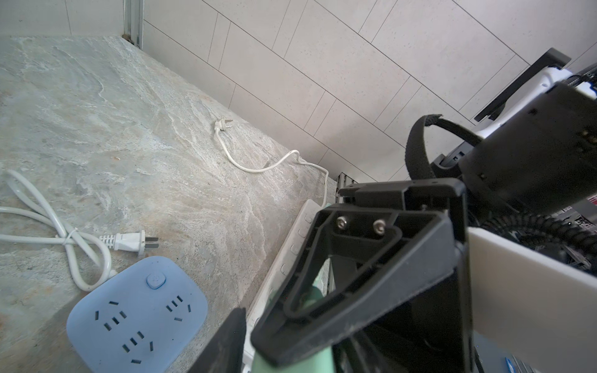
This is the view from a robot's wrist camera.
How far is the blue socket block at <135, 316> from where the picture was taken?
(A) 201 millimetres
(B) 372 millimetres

A

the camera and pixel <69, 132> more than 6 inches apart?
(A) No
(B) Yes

B

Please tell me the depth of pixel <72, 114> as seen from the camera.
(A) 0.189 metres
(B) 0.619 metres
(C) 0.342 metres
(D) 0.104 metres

C

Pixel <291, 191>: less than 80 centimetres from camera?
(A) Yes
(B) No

A

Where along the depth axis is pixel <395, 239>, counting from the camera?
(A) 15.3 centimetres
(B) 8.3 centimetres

B

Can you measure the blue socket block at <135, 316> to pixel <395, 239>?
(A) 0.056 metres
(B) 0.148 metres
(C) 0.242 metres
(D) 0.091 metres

C

